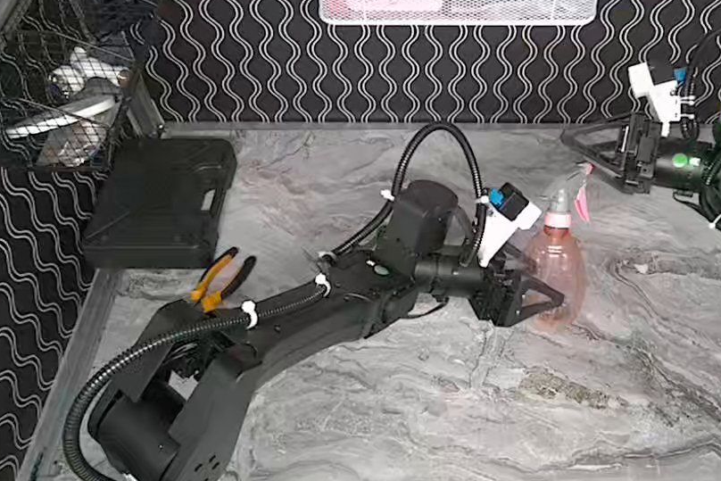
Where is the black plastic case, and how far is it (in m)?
(161, 200), 1.058 m
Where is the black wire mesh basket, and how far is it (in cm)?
(54, 81), 85.9 cm
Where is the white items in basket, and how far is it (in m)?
(86, 92), 0.885 m
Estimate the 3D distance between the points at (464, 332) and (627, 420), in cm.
25.0
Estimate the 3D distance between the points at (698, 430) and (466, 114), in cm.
66.3
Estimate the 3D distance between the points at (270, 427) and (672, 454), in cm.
52.8
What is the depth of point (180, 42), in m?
1.128
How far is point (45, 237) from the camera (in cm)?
93.7
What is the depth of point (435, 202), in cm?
69.4
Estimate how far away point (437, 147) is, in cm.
120.8
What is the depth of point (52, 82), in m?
0.858
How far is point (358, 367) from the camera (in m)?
0.938
